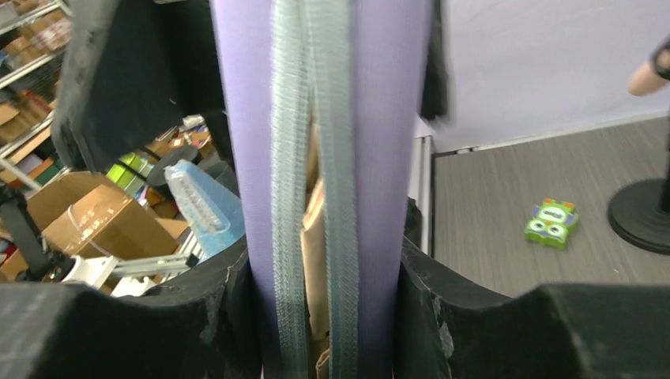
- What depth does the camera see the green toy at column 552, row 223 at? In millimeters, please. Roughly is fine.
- 463mm
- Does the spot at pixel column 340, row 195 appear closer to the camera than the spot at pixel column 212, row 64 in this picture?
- yes
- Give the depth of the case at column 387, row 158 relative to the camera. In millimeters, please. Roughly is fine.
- 70mm
